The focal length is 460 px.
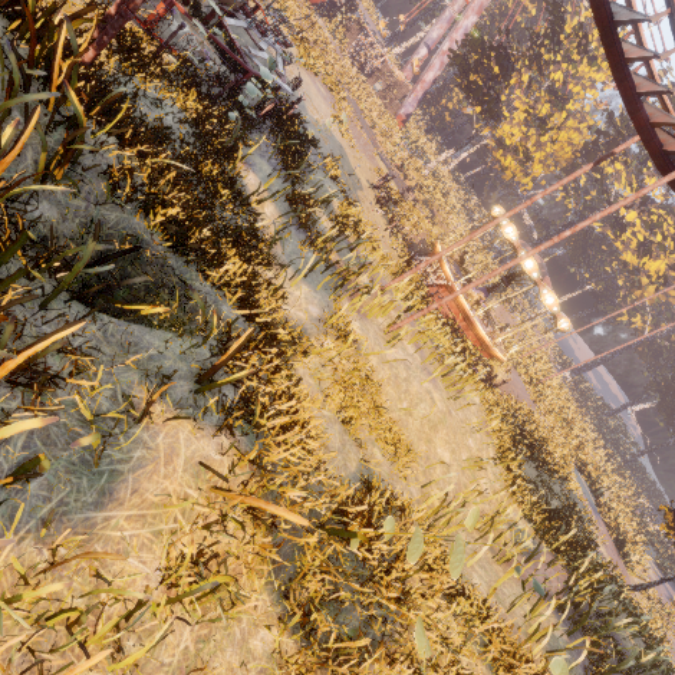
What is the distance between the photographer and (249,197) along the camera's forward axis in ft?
35.2

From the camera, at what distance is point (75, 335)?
4.31 metres

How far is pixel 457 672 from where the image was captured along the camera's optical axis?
6.41 meters

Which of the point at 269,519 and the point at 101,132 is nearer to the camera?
the point at 269,519

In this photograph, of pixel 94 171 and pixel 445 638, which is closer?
pixel 94 171

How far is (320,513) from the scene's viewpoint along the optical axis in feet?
19.3

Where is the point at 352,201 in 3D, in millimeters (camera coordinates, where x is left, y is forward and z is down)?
(-613, 18839, -5669)

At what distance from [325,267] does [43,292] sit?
956cm

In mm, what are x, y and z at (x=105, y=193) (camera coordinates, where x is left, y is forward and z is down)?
(2750, 5362, -1720)

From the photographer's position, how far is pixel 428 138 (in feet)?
256

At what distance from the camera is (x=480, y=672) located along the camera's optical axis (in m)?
6.53

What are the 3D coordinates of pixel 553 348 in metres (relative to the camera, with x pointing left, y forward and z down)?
(-35.08, 74.96, 1.57)

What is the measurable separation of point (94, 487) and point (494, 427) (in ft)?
52.6

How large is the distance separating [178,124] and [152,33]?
3.44m

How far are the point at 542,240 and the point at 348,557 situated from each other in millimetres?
54993

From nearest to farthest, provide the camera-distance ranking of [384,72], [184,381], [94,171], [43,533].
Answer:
[43,533], [184,381], [94,171], [384,72]

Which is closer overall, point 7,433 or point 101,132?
point 7,433

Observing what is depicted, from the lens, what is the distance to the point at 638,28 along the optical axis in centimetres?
1079

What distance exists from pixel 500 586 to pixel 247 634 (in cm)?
863

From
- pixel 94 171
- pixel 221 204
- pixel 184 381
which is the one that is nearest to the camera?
pixel 184 381

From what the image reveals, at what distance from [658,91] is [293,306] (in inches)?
379

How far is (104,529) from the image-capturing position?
383 centimetres

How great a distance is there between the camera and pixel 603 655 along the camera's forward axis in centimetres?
1115
